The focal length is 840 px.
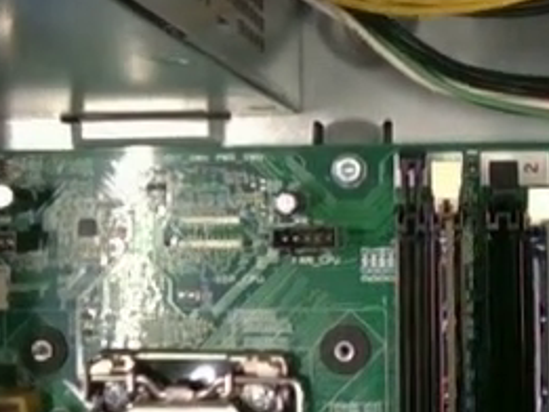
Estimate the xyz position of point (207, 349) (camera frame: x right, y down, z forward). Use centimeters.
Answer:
(-1.6, 3.5, 20.6)

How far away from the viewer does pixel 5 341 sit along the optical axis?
0.713 feet

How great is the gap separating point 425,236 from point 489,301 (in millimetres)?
20

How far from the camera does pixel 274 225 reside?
0.669 ft

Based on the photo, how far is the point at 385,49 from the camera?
0.192m

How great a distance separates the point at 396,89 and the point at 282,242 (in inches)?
1.85

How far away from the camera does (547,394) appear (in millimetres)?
167

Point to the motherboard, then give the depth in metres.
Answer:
(215,295), 0.207 metres

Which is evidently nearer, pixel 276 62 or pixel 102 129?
pixel 276 62

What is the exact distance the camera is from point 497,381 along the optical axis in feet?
0.593

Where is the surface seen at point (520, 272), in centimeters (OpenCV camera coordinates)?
(5.3, 1.4, 17.4)

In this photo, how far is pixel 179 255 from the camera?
20.9cm

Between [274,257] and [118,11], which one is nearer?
[118,11]

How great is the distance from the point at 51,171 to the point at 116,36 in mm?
103

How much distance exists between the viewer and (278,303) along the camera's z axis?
20.3 cm

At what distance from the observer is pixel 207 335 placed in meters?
0.207

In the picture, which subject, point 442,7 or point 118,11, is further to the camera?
point 442,7

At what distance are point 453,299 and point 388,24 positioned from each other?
0.065 metres
